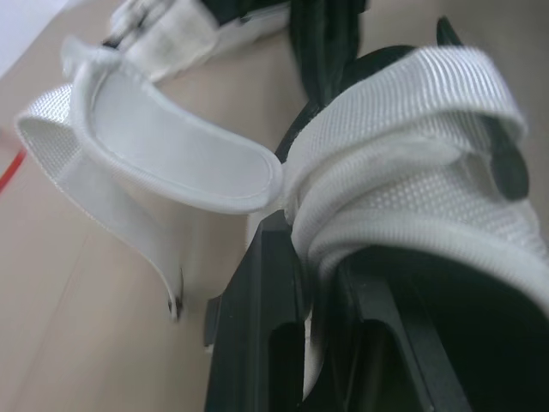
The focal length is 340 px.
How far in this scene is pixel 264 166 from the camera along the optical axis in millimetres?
118

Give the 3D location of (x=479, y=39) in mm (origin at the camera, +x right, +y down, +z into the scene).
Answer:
(109, -87, 182)

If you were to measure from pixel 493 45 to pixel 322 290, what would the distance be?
0.181 m

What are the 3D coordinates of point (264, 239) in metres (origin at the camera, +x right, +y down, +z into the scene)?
(-0.003, 0.008, 0.069)

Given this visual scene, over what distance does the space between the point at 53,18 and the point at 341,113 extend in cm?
80.8

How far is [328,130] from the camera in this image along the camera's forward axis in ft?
0.202

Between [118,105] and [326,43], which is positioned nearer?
[118,105]

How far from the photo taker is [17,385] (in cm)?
17.5

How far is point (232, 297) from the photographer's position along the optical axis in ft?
0.200

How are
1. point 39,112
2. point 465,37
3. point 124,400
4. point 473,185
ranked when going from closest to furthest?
1. point 473,185
2. point 39,112
3. point 124,400
4. point 465,37

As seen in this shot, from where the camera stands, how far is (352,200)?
61 millimetres

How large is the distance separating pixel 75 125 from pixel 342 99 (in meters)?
0.077

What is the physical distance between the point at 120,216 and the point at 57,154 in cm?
3.3

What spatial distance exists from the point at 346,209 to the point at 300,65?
0.113 metres

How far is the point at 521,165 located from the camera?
60 millimetres

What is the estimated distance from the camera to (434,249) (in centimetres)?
5.5

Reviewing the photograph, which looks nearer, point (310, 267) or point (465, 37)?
point (310, 267)

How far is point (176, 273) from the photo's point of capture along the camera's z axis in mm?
166

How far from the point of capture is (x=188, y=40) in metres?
0.275

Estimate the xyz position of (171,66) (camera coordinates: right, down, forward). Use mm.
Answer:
(-90, -115, 288)

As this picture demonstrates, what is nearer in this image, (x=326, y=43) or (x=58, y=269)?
(x=326, y=43)

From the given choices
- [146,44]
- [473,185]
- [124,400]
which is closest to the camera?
[473,185]

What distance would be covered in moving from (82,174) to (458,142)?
11.3cm
